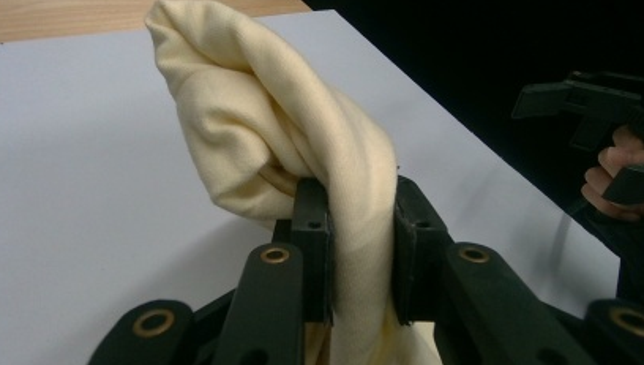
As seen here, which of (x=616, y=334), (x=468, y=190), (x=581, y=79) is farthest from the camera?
(x=468, y=190)

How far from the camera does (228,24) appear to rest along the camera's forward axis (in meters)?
0.085

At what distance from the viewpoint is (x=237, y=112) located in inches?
3.47

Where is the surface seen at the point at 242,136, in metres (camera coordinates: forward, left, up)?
(0.090, 0.021, 0.012)

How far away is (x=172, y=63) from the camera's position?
0.300 ft

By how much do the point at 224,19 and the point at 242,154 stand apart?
0.034m

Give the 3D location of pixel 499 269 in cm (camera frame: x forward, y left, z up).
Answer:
(6.5, -3.4, -1.6)

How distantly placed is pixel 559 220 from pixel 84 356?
47.2 centimetres

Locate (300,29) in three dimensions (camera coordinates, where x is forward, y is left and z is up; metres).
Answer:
(0.437, 0.028, 0.196)

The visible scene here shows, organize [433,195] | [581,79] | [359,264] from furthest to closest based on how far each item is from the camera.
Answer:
[433,195] → [581,79] → [359,264]

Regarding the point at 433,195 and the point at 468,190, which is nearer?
the point at 433,195

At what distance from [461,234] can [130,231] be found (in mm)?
276

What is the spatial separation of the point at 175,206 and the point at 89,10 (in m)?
0.249

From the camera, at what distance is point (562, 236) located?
0.394 meters

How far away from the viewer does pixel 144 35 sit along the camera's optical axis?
0.312 metres

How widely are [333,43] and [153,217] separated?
1.100 feet

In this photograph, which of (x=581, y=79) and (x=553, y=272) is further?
(x=553, y=272)

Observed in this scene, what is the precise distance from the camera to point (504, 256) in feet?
1.086

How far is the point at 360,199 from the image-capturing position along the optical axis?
85mm

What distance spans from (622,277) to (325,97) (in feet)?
1.578

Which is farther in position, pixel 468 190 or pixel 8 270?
pixel 468 190

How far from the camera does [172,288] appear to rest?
0.194 metres

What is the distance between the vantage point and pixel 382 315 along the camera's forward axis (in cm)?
8.6
